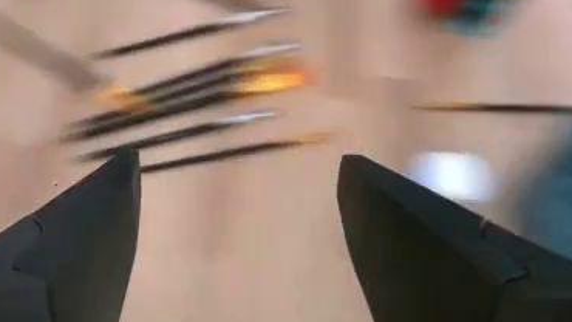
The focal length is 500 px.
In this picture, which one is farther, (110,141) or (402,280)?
(110,141)

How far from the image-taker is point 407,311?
0.279ft

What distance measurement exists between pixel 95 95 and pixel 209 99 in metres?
0.087

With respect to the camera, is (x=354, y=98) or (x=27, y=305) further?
(x=354, y=98)

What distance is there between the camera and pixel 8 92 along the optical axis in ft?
1.133

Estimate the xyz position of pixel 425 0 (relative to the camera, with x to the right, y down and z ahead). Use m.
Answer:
(0.118, -0.138, 0.443)

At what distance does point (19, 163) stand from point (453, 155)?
0.311m

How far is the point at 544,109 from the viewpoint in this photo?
0.418 meters

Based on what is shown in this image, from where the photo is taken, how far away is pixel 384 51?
0.417 m

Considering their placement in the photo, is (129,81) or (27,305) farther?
(129,81)

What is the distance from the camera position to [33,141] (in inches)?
13.14

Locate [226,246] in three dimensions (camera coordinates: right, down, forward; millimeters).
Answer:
(-40, 55, 329)

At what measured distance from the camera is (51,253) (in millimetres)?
62

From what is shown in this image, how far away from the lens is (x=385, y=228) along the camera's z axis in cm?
8.9

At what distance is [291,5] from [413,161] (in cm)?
16.3

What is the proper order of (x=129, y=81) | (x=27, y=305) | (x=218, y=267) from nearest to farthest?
(x=27, y=305), (x=218, y=267), (x=129, y=81)

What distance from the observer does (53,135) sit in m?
0.338

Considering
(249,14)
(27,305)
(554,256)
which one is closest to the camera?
(27,305)

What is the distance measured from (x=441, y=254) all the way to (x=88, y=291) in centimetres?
5.0

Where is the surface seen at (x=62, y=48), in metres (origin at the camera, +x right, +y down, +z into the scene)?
(-0.177, -0.088, 0.369)

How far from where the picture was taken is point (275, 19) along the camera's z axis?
1.356 feet

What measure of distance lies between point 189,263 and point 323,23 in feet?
0.740

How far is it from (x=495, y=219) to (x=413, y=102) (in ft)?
0.324
